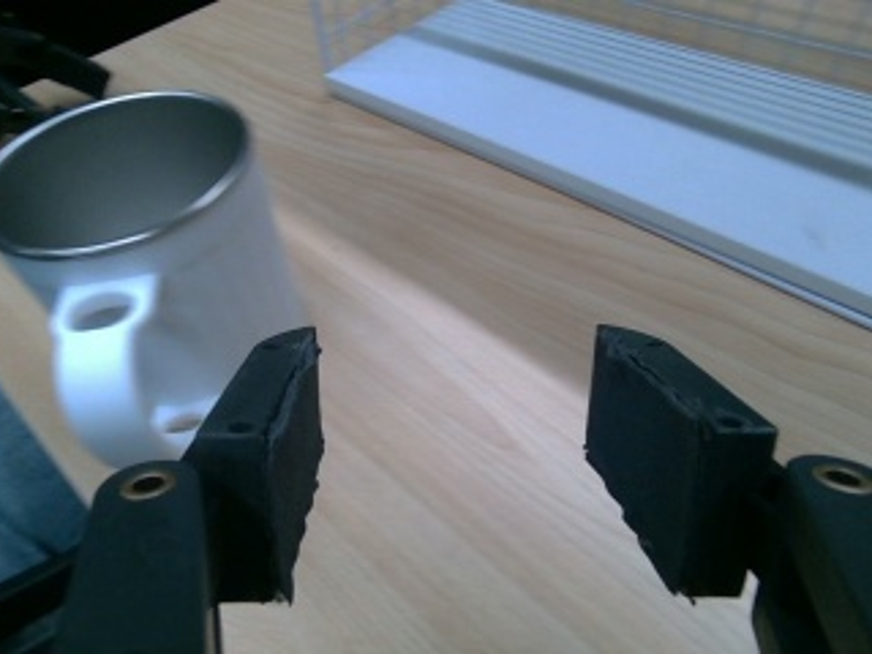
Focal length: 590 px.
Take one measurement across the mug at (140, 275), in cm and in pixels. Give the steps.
Real span ≈ 7.3 cm
Edges: (50, 318), (272, 213)
Apparent span = sqrt((272 - 50)^2 + (318 - 213)^2) = 246 px
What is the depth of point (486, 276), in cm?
27.9
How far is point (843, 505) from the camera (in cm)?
6.1
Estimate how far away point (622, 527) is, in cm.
19.9
